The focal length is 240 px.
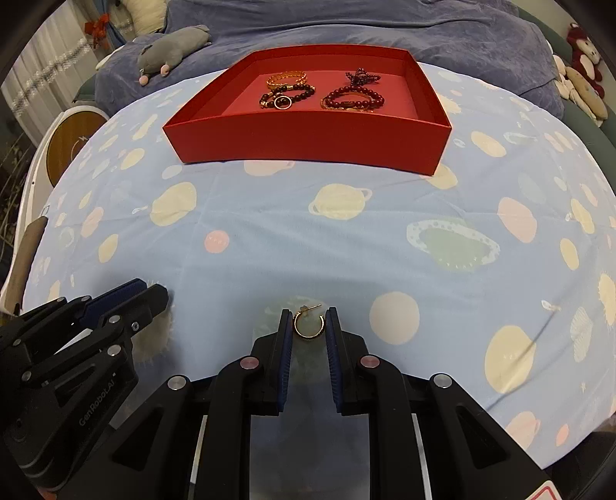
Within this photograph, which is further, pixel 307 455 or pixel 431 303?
pixel 431 303

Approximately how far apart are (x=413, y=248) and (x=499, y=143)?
204 millimetres

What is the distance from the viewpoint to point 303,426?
4.08 inches

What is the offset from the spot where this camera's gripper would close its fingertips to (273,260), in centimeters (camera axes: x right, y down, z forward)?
(-2.4, -3.5, 2.0)

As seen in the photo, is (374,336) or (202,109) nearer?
(374,336)

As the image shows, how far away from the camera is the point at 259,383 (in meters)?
0.073

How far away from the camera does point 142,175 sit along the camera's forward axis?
219 millimetres

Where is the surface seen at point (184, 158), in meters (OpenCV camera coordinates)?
(-0.125, -0.101, 0.201)

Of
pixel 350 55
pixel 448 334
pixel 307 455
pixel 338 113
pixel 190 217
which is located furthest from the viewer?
pixel 350 55

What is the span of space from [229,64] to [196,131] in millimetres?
810

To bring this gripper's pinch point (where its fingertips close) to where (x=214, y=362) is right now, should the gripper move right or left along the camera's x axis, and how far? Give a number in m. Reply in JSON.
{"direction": "left", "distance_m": 0.057}

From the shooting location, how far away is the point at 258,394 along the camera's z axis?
68 millimetres

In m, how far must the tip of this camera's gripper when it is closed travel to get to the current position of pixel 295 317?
0.010

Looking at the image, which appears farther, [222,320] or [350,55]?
[350,55]

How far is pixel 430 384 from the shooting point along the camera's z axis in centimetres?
6.6

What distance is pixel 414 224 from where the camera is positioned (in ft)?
0.491

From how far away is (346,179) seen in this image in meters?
0.173

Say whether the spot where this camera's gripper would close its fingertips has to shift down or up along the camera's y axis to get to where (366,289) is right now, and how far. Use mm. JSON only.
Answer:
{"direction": "up", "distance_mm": 19}

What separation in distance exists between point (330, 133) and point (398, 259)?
0.330 ft

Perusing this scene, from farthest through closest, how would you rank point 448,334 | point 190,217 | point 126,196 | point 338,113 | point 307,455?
point 126,196, point 190,217, point 338,113, point 448,334, point 307,455

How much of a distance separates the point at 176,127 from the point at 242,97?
0.149 metres

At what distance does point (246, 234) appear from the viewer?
0.527ft

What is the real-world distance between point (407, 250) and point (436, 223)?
0.034 m

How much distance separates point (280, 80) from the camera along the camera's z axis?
11.11 inches

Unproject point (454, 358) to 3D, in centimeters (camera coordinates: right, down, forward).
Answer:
(8.2, 5.7, 10.9)

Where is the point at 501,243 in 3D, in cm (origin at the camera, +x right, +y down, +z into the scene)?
(14.3, -1.2, 13.5)

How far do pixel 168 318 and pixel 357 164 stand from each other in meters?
0.182
